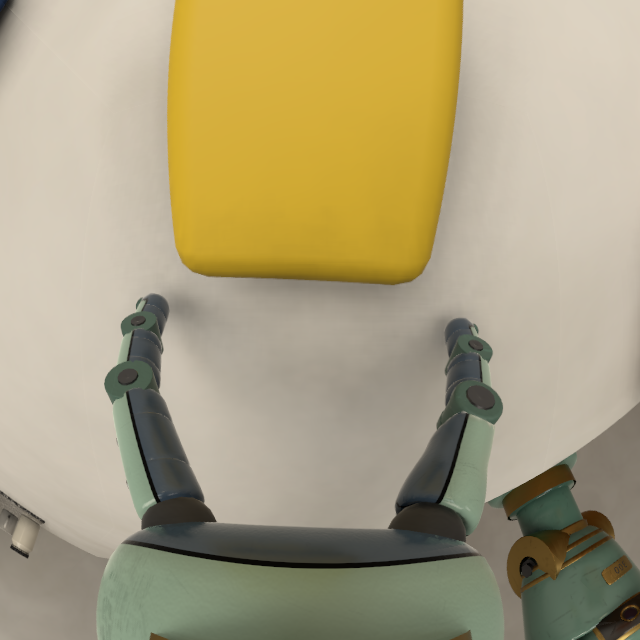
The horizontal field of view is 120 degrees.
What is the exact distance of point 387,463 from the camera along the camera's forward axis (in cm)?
16.5

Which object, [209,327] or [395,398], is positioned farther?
[395,398]

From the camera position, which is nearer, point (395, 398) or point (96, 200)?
point (96, 200)

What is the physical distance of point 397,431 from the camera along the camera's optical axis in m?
0.147

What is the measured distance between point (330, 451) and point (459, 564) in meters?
0.136

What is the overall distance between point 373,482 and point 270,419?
93mm

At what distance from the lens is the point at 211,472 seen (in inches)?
6.71

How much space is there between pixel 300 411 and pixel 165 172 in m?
0.111

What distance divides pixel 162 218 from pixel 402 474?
0.624ft

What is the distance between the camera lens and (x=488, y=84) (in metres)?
0.063

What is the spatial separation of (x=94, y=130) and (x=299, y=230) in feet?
0.276

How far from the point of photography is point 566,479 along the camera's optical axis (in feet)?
0.937

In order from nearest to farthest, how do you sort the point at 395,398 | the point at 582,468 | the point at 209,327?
the point at 209,327 < the point at 395,398 < the point at 582,468

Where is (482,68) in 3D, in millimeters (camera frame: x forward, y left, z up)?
(60, -49, 75)

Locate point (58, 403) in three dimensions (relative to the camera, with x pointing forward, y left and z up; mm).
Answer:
(139, 166, -53)

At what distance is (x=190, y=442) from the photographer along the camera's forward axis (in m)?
0.151

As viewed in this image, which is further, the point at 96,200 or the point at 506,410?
the point at 506,410

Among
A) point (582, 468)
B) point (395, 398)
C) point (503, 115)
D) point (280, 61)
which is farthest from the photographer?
point (582, 468)

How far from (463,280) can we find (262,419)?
0.107 meters

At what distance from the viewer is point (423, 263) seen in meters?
0.058

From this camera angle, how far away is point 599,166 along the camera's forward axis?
0.072m

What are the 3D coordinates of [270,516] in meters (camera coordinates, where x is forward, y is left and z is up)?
(0.213, 0.041, -0.161)

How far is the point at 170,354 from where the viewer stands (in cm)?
11.6
